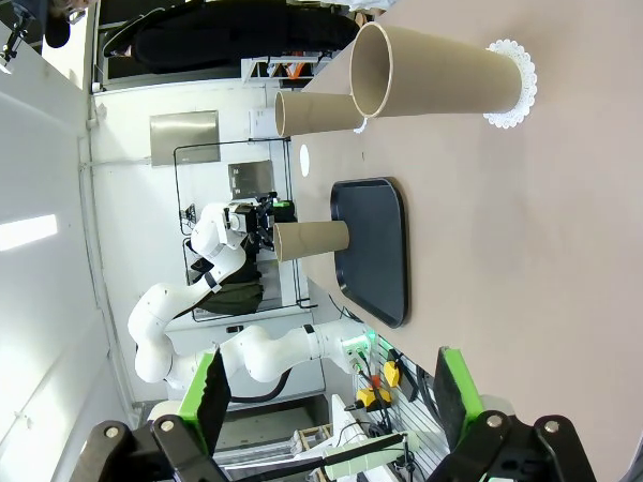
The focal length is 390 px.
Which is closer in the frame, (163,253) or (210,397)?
(210,397)

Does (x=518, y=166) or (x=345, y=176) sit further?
(x=345, y=176)

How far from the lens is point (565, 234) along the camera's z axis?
31.4 cm

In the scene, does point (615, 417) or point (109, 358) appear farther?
point (109, 358)

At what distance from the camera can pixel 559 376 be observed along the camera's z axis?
1.069 feet

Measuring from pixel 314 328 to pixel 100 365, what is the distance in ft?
11.227

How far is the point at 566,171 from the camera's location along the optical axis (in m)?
0.303

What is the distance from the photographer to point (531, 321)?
0.367m

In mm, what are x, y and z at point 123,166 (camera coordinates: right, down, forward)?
(-2307, -886, 4094)

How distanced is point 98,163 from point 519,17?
4.690 metres

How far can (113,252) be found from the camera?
162.27 inches

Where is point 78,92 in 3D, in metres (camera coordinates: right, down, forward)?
(-2.705, -1.684, 3.537)

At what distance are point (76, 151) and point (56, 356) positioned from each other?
2.244 meters

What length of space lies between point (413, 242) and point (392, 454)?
595mm

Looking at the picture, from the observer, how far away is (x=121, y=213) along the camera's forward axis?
4126 millimetres

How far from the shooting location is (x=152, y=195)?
4.227m

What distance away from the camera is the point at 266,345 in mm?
1098

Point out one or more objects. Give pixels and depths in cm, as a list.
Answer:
- coaster (526,86): 33.0 cm
